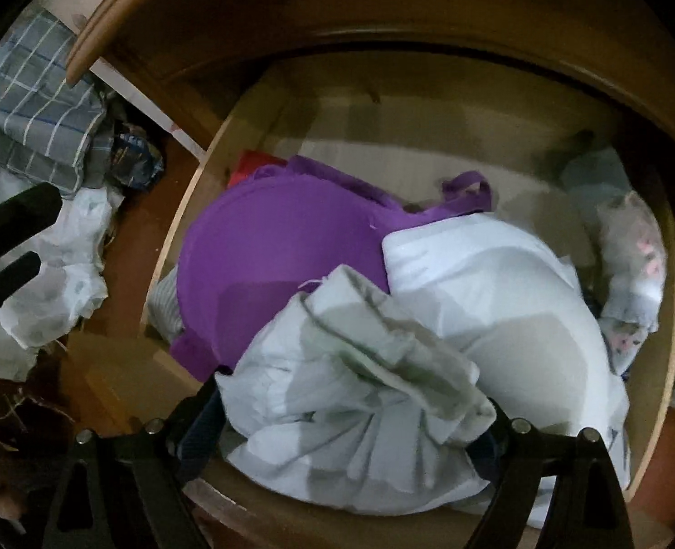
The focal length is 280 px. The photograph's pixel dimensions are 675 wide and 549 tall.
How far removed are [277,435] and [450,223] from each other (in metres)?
0.116

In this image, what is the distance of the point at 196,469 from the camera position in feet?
0.208

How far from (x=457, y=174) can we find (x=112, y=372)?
0.277m

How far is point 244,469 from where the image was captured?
0.257 ft

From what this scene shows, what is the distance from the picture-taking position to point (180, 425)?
6.7 centimetres

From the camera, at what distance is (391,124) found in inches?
9.10

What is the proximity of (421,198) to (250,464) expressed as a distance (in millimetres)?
204

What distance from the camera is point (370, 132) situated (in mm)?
235

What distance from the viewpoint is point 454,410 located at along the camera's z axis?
72 millimetres

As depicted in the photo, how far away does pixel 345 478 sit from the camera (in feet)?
0.247

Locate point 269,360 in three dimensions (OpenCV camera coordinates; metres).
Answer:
(-0.022, 0.028, 0.086)

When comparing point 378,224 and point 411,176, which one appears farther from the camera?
point 411,176

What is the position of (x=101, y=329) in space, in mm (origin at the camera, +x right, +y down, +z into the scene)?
(-787, 170, 669)

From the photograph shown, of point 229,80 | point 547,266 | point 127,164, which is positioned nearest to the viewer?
point 547,266

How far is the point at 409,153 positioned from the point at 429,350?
19.1cm

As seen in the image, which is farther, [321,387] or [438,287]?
[438,287]

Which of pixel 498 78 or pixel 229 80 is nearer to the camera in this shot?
pixel 498 78

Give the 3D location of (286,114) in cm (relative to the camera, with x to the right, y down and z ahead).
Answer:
(-5.3, -16.9, 25.6)

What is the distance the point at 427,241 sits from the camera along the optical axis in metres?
0.123

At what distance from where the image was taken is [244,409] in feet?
0.272

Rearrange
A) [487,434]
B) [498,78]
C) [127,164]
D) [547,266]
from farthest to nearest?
[127,164]
[498,78]
[547,266]
[487,434]

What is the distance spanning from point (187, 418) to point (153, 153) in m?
0.954

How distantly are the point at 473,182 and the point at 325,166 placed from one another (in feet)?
0.340
